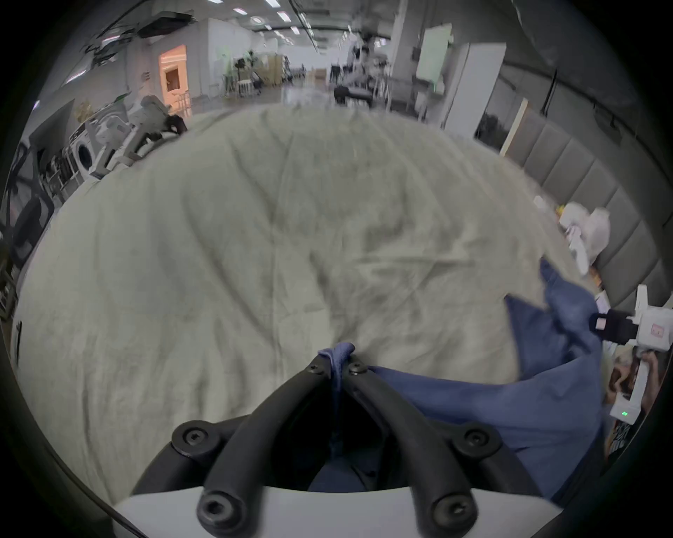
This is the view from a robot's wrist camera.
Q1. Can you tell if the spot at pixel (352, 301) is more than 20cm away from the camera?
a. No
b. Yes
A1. a

